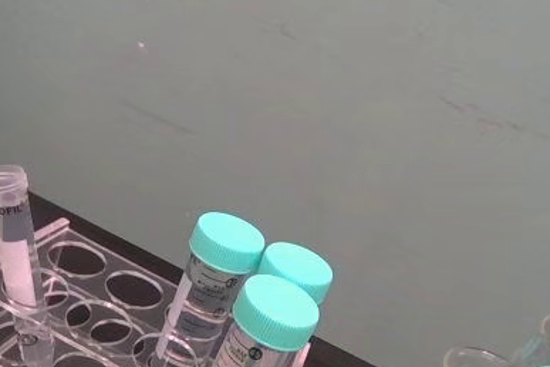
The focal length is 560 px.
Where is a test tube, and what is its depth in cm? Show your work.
Position in the image: (4, 185)
Endpoints: (2, 280), (38, 271)
Span in pixels = sqrt((38 - 2)^2 + (280 - 271)^2) = 37 px
Physical span: about 1.6 cm
Depth = focal length * physical span / span in pixels = 560 * 1.6 / 37 = 24.2 cm
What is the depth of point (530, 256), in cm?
71.4
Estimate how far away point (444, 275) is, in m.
0.760
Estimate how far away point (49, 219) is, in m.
0.438
